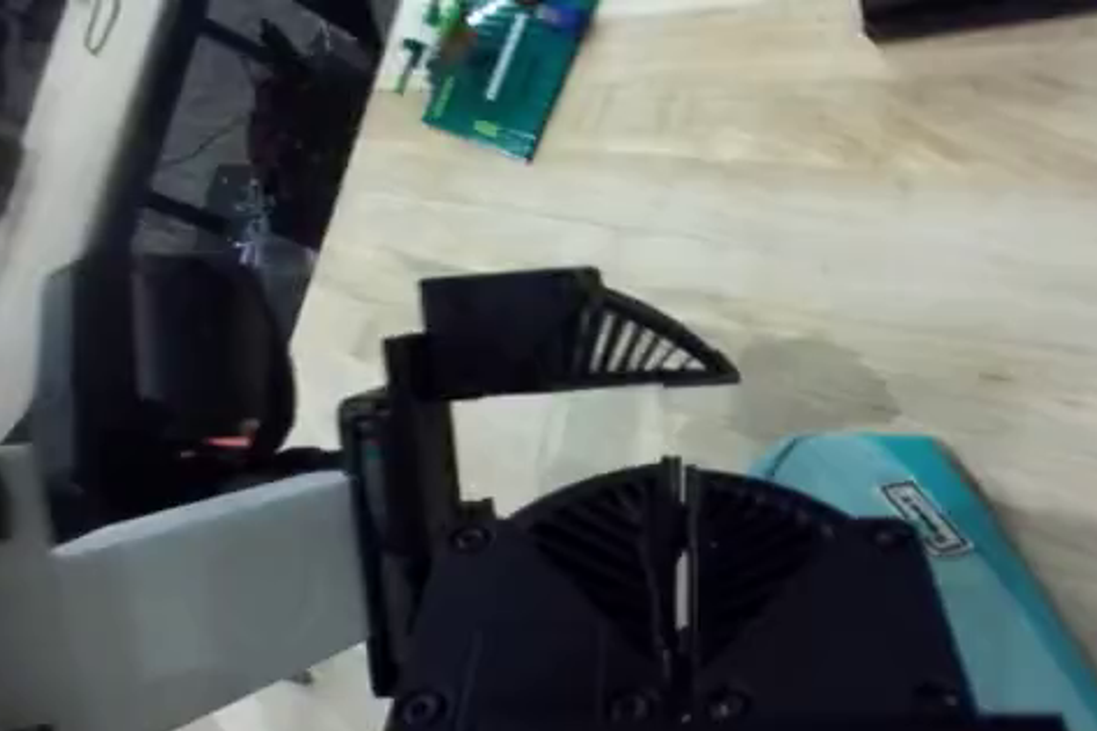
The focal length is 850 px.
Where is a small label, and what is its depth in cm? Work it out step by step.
Pixel: (945, 541)
Endpoints: (893, 484), (955, 553)
Span in pixels = √((955 - 893)² + (553 - 484)²) = 93 px
True span ≈ 3.3 cm
Depth = focal length · true span / span in pixels = 850 · 3.3 / 93 = 30.2 cm
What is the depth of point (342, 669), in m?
0.60
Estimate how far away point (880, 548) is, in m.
0.15
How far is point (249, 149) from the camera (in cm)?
250.5
